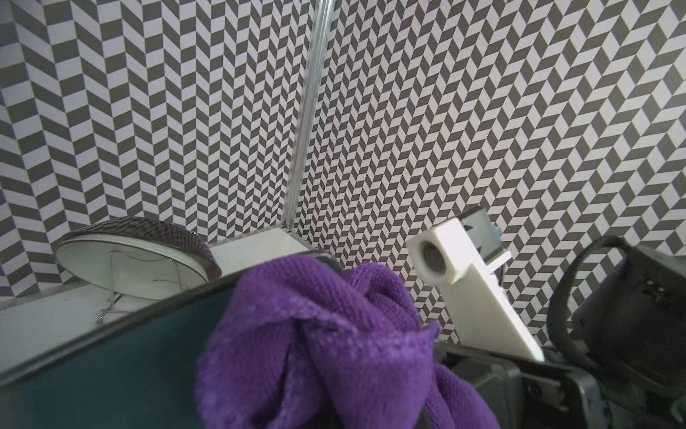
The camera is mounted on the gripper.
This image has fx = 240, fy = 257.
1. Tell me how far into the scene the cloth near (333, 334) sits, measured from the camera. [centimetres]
6.1 centimetres
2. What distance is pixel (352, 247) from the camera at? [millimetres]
753 millimetres
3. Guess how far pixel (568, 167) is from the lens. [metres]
0.446 metres
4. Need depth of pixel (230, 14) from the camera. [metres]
0.447 metres
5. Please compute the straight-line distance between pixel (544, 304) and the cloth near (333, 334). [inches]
24.7 inches
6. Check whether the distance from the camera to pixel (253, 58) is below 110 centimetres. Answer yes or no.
yes
